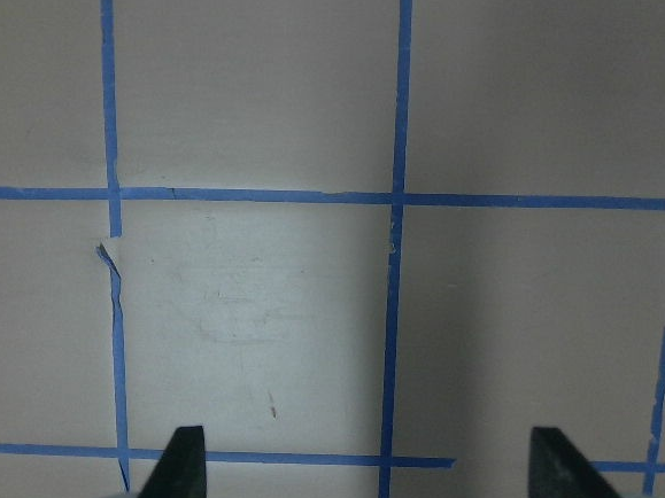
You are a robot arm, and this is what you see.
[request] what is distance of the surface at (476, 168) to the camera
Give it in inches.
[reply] ~17.5 in
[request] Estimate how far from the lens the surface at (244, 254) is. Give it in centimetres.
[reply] ~45.7 cm
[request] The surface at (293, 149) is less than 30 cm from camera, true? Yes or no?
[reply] no
